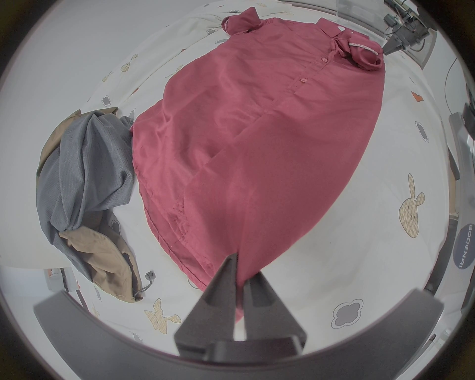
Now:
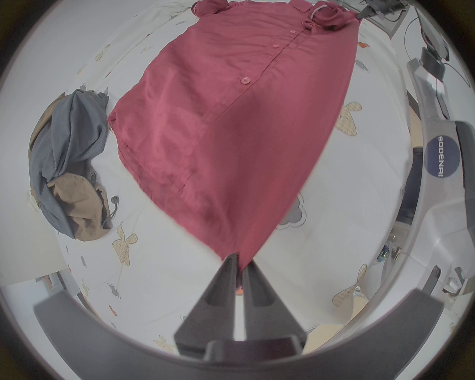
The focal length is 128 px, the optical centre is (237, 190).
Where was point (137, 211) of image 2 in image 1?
[183, 300]
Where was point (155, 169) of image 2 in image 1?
[213, 270]
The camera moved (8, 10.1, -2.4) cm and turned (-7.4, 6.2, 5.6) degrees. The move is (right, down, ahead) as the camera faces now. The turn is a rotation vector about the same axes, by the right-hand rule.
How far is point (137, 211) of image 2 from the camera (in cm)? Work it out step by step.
In image 1: (183, 300)
Lens distortion: too large to triangulate
Depth ~ 16.2 cm
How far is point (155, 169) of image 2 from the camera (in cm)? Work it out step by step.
In image 1: (213, 270)
Lens distortion: too large to triangulate
Depth ~ 15.5 cm
